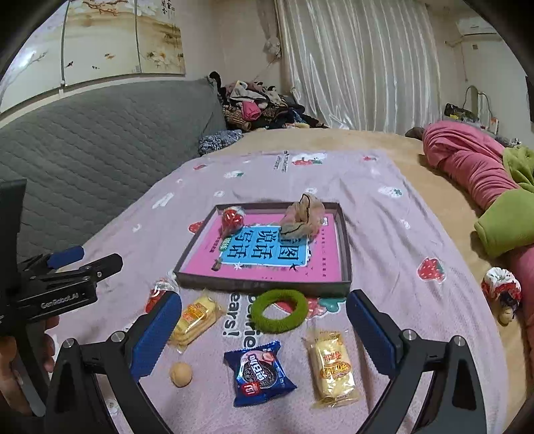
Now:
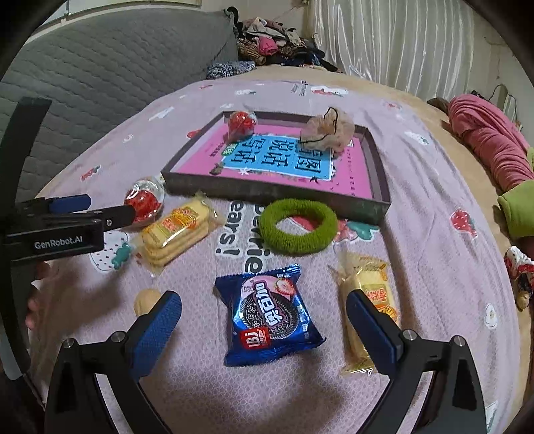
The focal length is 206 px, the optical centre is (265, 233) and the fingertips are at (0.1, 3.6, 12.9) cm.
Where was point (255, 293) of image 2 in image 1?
[249, 362]
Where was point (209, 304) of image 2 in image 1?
[221, 370]
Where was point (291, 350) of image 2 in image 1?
[275, 394]
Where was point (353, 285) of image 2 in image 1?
[315, 351]
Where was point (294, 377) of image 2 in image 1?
[279, 411]
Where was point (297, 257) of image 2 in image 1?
[279, 333]
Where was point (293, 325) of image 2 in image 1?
[274, 379]
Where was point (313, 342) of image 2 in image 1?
[289, 388]
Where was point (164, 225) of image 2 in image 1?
[184, 318]
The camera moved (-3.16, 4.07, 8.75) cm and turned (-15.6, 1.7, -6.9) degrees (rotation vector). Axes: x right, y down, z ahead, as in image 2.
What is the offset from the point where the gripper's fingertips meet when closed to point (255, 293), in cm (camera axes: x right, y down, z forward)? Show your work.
In image 1: (249, 362)
Lens distortion: too large to triangulate
Depth by eye ≈ 14.6 cm
Right of the camera = (x - centre x) · depth / focal length = (255 - 265) · 14.6 / 206 = -0.7 cm
Down from the camera = (y - centre y) · depth / focal length = (293 - 233) · 14.6 / 206 = 4.3 cm
From the fingertips = (right, down, depth) - fingertips = (-0.7, 4.3, 14.6) - (0.1, 3.6, 12.9) = (-0.8, 0.7, 1.7) cm
If I closed now, would that point be between the fingertips? maybe
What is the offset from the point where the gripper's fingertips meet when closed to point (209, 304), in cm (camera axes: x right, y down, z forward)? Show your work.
In image 1: (221, 370)
Lens distortion: too large to triangulate
Depth by eye ≈ 16.5 cm
Right of the camera ≈ -4.8 cm
Down from the camera ≈ 6.2 cm
From the fingertips = (right, down, depth) - fingertips = (-4.8, 6.2, 16.5) - (0.1, 3.6, 12.9) = (-4.9, 2.6, 3.6) cm
If I closed now, would that point be between the fingertips? no
